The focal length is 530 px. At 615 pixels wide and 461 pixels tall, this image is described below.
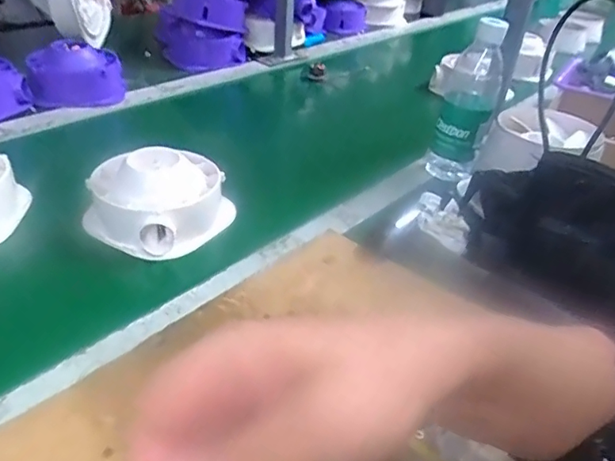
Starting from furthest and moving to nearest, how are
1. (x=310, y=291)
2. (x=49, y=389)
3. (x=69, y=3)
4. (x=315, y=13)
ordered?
1. (x=315, y=13)
2. (x=69, y=3)
3. (x=310, y=291)
4. (x=49, y=389)

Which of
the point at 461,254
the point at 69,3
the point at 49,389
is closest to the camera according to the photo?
the point at 49,389

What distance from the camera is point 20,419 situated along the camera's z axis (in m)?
0.333

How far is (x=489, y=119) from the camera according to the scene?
63.5cm

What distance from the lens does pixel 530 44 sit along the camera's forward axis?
1.041 meters

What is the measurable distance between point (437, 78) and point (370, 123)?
15.1cm

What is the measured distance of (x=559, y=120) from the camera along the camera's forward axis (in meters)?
0.630

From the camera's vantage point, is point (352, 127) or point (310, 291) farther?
point (352, 127)

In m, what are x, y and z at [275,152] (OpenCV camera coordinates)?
(-0.069, -0.164, 1.150)

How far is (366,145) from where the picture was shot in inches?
42.75

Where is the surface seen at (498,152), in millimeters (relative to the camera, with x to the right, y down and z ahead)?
(211, -85, 593)

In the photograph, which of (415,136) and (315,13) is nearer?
(415,136)

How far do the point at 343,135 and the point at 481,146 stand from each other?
0.475 m

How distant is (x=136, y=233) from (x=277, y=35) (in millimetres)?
656

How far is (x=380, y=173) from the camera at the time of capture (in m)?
1.094

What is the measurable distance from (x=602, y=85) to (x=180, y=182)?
0.749 metres

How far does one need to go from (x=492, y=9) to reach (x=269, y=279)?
126.9 cm

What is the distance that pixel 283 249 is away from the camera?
535mm

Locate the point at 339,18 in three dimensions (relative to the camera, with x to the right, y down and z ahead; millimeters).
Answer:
(72, -472, 1231)

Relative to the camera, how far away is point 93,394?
35.3 centimetres

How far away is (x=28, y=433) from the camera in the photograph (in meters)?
0.323

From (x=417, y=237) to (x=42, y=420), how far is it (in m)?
0.364

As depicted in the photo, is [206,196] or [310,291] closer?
[310,291]
